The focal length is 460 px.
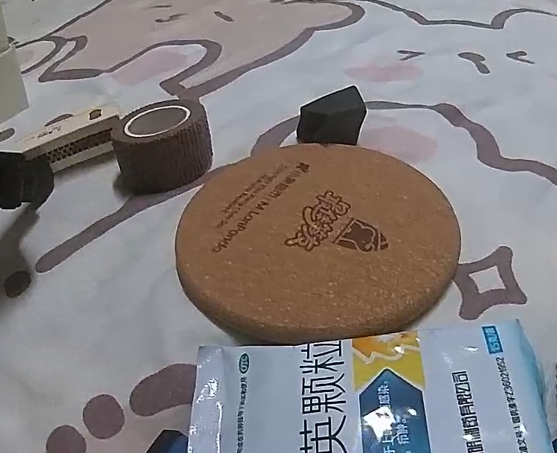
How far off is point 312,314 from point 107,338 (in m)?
0.07

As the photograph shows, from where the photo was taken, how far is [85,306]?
146mm

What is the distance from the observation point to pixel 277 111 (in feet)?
0.78

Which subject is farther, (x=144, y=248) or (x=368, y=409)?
(x=144, y=248)

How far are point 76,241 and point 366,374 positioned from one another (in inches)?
5.03

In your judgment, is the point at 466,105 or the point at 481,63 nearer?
the point at 466,105

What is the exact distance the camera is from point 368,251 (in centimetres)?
14.0

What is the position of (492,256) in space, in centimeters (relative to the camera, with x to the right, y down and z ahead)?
(7.2, 0.9, 14.3)

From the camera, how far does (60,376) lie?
126 millimetres

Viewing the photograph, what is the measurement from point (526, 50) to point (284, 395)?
0.32m

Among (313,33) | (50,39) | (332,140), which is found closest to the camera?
(332,140)

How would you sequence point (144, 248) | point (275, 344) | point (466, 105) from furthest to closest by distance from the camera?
1. point (466, 105)
2. point (144, 248)
3. point (275, 344)

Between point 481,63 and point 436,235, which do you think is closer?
point 436,235

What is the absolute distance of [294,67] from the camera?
286 mm

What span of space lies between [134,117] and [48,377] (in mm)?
118

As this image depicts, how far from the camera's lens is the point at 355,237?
0.475 feet

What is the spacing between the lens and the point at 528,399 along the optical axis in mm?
93

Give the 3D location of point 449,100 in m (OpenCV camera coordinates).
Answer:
(0.090, -0.072, 0.235)

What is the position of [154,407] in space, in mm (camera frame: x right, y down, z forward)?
(-35, 47, 114)

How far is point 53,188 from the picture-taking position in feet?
0.67

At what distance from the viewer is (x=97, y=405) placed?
11.7cm

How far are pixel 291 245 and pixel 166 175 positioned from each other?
0.236ft
